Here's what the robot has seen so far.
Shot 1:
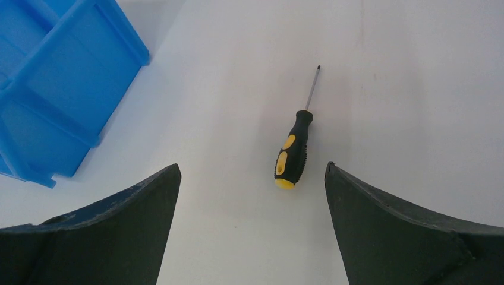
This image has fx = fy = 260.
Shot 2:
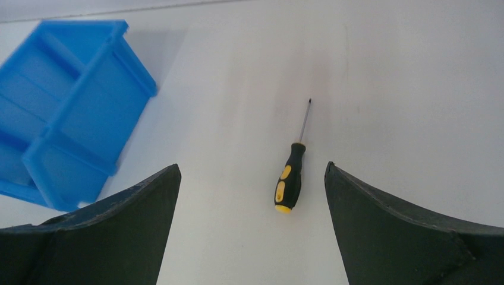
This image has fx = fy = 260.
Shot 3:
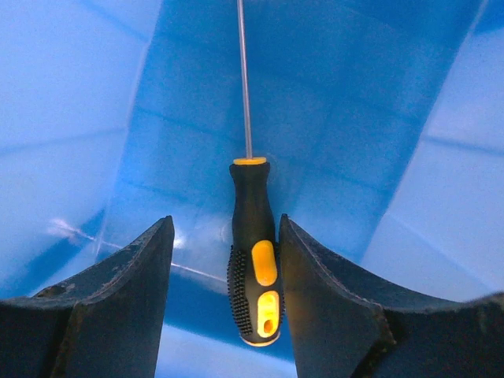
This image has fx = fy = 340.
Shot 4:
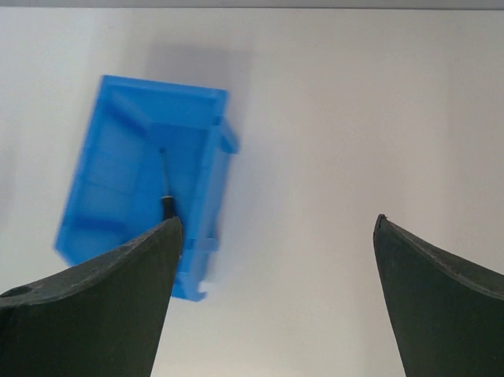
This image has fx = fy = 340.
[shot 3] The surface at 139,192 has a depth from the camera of 0.158 m.
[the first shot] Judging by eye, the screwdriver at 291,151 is 0.234 m from the camera.
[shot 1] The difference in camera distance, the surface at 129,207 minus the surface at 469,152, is -0.137 m.
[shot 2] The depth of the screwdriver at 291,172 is 0.283 m.
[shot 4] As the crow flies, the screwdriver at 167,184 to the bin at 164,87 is 0.147 m.
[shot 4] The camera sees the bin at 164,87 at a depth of 0.390 m.
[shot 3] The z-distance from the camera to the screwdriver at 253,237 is 0.140 m.
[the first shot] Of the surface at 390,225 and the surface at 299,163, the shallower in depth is the surface at 390,225.
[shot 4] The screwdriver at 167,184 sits 0.487 m from the camera.
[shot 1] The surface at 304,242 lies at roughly 0.216 m from the camera.
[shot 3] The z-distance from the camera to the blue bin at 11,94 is 0.072 m.
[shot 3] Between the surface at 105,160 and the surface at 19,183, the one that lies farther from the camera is the surface at 105,160.
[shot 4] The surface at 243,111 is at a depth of 0.492 m.
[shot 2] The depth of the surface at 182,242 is 0.291 m.
